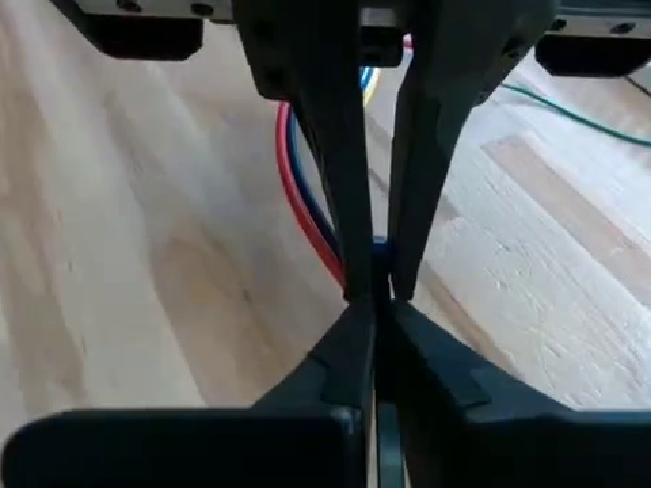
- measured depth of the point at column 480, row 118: 25.1 cm.
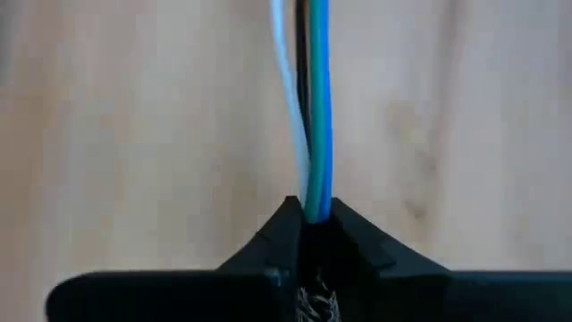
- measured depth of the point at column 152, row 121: 14.7 cm.
